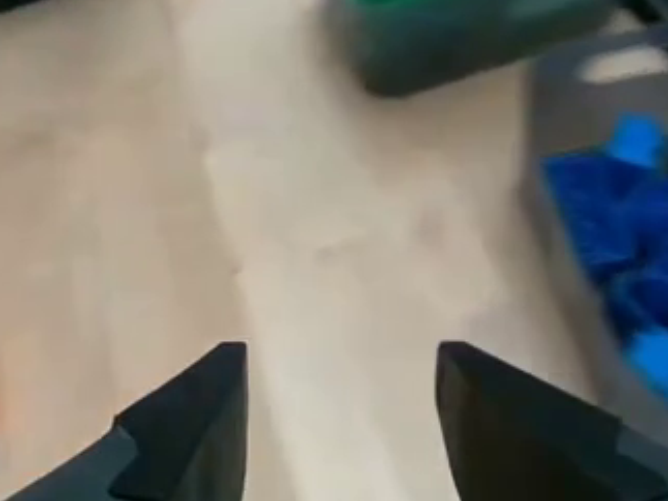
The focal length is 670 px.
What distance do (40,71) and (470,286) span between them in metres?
0.352

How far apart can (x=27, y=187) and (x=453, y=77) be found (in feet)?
0.947

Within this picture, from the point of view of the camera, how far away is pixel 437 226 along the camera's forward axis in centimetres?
39.0

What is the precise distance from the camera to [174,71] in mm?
475

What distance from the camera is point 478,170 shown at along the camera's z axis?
0.406 meters

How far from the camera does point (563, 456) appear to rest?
6.9 centimetres

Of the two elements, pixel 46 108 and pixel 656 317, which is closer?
pixel 656 317

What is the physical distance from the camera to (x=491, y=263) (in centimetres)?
37.5

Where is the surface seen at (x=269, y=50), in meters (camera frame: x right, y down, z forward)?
(-0.046, -0.142, 0.477)

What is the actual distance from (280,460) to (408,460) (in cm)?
6.2

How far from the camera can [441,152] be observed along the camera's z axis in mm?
416

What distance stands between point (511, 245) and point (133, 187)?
9.23 inches

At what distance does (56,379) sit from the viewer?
0.360 meters

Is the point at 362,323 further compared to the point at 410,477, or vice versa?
the point at 362,323

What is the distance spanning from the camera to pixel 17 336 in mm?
376

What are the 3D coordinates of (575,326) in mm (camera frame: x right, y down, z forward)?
(116, 36, 332)

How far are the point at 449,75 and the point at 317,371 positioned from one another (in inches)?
8.37

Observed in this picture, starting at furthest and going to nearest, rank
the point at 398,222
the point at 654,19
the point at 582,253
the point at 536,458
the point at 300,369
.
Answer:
1. the point at 654,19
2. the point at 398,222
3. the point at 300,369
4. the point at 582,253
5. the point at 536,458

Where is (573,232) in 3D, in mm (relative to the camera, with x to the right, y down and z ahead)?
(110, -8, 317)

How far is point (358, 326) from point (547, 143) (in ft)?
0.490

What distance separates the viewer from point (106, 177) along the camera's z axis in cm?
43.1

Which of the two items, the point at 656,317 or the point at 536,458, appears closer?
the point at 536,458

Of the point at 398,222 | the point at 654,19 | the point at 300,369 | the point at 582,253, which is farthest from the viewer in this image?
the point at 654,19
